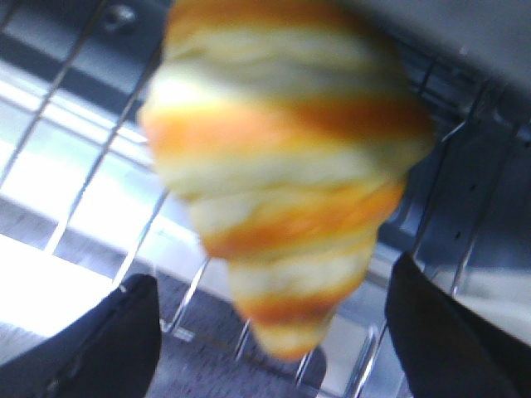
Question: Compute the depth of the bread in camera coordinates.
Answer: The camera is 3.8 in from the bread.

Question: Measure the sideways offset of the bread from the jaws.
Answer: Close to 0.1 in to the right.

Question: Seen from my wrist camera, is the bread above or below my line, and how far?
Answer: Looks like 1.5 in up.

